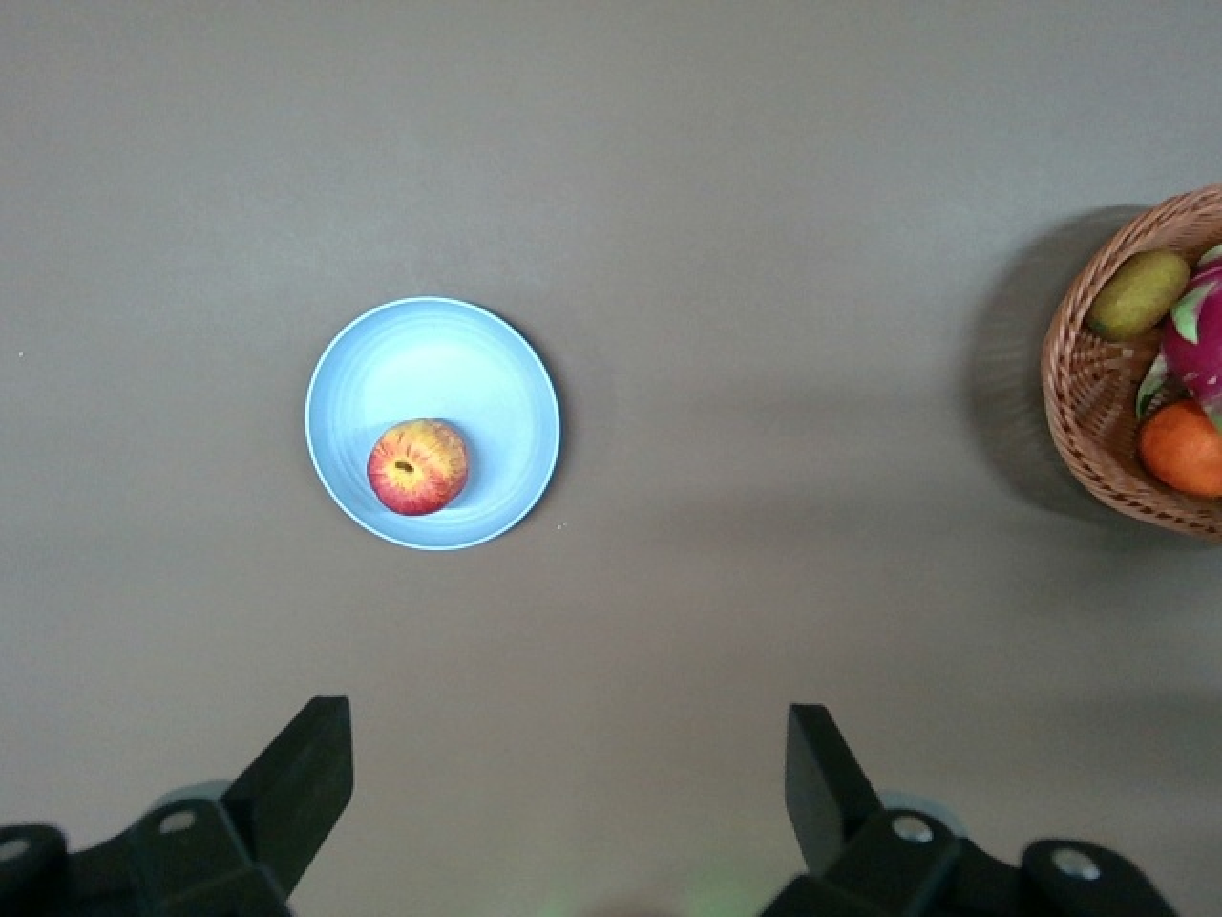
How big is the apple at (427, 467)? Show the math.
True size: about 7.3 cm
Edge pixels: (367, 467), (466, 467)
Size in the image = 466 - 367 = 99 px
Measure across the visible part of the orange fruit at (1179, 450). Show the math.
True size: about 6.5 cm
Edge pixels: (1179, 402), (1179, 490)
Size in the image = 490 - 402 = 88 px
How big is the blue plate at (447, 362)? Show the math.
True size: about 19.8 cm
Edge pixels: (306, 424), (558, 424)
Size in the image = 558 - 306 = 252 px
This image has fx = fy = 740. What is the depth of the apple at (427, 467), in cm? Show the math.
Distance from the camera = focal length * true size / size in the image = 740 * 7.3 / 99 = 54.6 cm
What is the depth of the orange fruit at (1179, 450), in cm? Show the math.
Distance from the camera = focal length * true size / size in the image = 740 * 6.5 / 88 = 54.7 cm
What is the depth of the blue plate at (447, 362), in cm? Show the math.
Distance from the camera = focal length * true size / size in the image = 740 * 19.8 / 252 = 58.1 cm
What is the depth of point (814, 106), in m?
0.552
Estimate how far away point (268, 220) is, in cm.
57.1
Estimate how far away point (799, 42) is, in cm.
54.4
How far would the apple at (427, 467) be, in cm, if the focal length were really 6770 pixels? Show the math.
Distance from the camera = focal length * true size / size in the image = 6770 * 7.3 / 99 = 499.2 cm
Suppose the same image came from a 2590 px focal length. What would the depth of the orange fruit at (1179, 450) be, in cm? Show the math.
Distance from the camera = focal length * true size / size in the image = 2590 * 6.5 / 88 = 191.3 cm
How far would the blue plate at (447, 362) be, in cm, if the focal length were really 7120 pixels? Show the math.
Distance from the camera = focal length * true size / size in the image = 7120 * 19.8 / 252 = 559.4 cm
